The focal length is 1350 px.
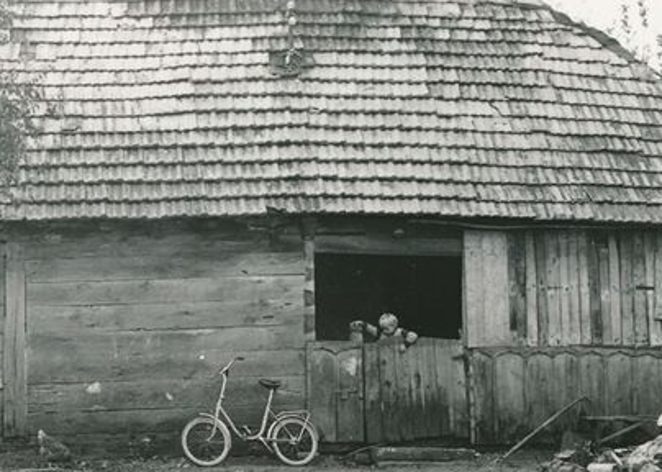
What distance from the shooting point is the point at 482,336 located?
49.2ft

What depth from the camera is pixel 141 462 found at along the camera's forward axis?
14.0 meters

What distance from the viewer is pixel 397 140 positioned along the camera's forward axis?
15.3 meters

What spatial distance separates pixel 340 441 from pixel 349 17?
5389 millimetres

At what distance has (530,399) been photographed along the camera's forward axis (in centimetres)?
1493

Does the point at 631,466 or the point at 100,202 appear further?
the point at 100,202

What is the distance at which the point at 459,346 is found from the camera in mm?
14990

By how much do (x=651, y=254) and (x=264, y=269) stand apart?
4.31 meters

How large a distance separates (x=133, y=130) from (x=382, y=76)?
3.07 metres

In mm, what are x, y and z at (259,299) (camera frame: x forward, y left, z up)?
(14606, 770, -682)

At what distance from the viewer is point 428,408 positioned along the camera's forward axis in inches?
585

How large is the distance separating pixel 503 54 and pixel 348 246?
3.54 meters

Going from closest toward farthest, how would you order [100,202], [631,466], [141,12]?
[631,466], [100,202], [141,12]

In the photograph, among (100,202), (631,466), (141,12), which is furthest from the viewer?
(141,12)

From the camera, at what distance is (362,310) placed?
19871 mm

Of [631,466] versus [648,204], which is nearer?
[631,466]

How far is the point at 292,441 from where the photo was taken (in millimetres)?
14134

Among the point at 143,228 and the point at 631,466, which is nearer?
the point at 631,466

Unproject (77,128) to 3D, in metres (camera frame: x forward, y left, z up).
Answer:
(14.94, 2.82, 1.20)

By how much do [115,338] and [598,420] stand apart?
518cm

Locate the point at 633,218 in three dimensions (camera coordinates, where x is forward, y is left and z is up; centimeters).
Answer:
(1487, -323, 18)

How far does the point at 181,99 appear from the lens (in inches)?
606

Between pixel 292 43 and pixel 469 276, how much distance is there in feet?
11.8
